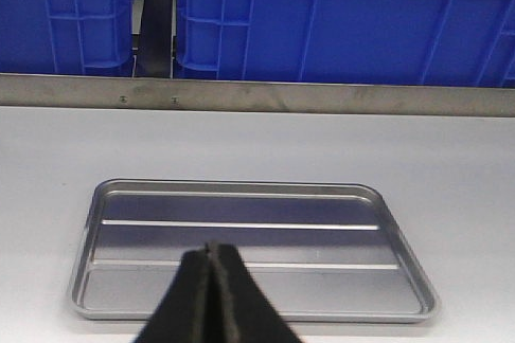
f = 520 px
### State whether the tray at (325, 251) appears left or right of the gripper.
right

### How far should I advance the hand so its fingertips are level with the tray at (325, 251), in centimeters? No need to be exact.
24 centimeters

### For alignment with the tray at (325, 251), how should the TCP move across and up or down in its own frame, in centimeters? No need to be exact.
right: 9 centimeters and down: 14 centimeters

